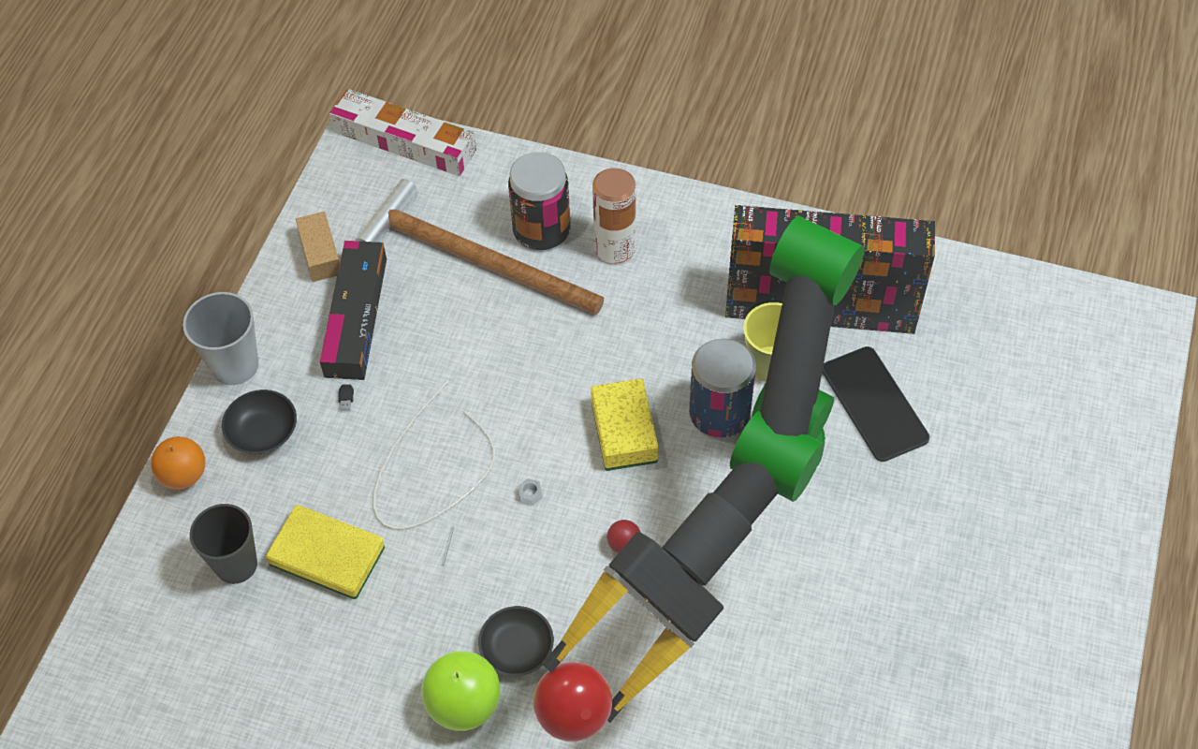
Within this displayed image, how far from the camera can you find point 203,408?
6.489 feet

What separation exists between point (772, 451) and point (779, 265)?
0.18 metres

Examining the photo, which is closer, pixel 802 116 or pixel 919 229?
pixel 919 229

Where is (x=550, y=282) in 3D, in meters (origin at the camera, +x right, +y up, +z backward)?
(-0.060, 0.116, -2.040)

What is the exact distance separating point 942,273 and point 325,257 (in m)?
0.78

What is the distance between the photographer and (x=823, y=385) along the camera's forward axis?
1980 mm

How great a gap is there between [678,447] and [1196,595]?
1.16 m

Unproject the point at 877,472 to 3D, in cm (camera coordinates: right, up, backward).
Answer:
(32.7, -11.5, -191.4)

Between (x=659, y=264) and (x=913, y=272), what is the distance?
0.34 meters

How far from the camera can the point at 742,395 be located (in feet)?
6.14

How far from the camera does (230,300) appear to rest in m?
1.96

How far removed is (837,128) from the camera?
3.19 meters

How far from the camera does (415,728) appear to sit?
1.75m

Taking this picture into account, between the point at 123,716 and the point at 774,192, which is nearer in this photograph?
the point at 123,716

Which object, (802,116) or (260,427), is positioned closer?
(260,427)

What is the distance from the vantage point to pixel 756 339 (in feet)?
6.52

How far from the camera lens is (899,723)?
1.75 meters
